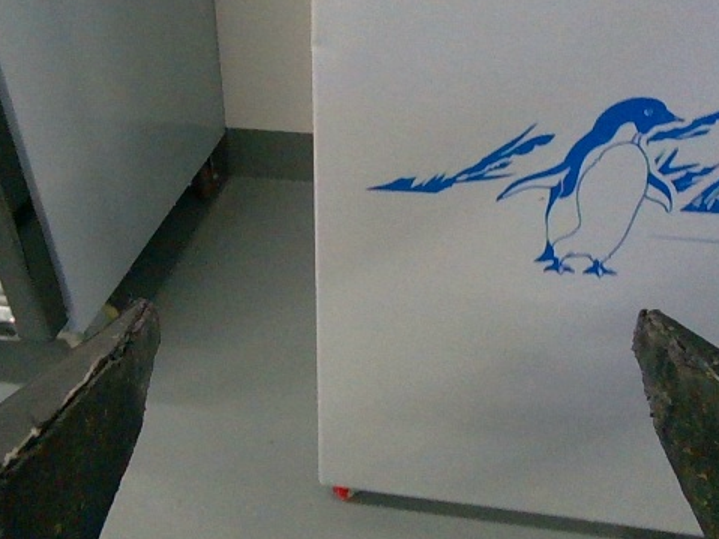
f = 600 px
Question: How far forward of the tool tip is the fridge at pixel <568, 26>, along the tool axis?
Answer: Moving straight along its axis, the tool tip reaches the level of the fridge at pixel <568, 26> after 216 mm.

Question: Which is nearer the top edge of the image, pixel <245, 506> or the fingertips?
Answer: The fingertips are closer to the top edge than pixel <245, 506>.

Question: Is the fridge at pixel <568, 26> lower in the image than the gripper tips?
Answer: No.

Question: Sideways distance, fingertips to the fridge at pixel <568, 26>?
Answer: Laterally, the fridge at pixel <568, 26> lies away from the gripper tips by 101 mm right.

